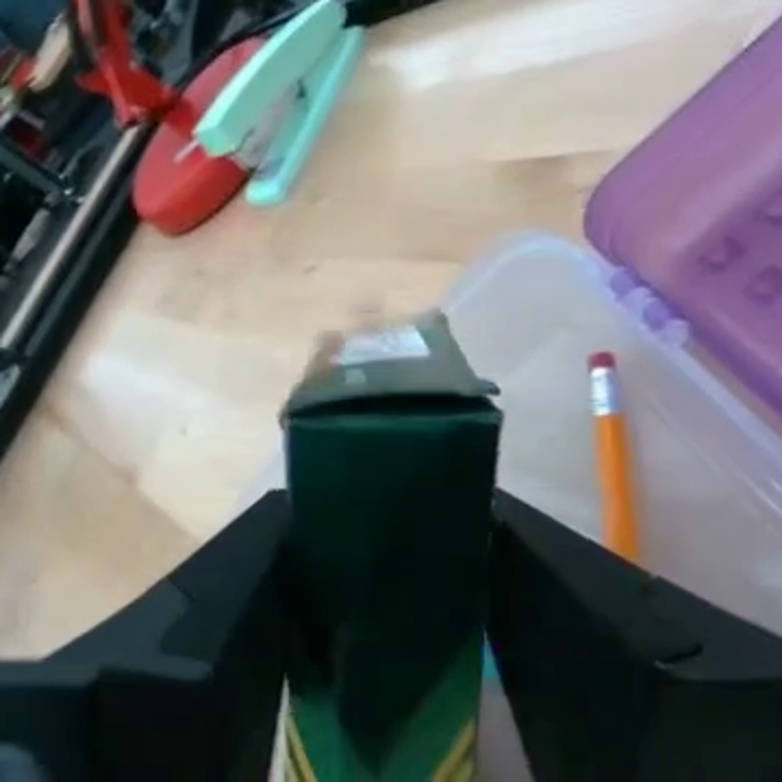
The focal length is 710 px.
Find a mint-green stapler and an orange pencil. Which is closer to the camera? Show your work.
Mint-green stapler: pixel (263, 118), depth ~ 38.5 cm
Orange pencil: pixel (611, 437), depth ~ 17.6 cm
Depths: 17.6 < 38.5
Closer: orange pencil
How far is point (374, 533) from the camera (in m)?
0.083
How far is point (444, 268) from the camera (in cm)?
27.0
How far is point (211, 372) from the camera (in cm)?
36.0
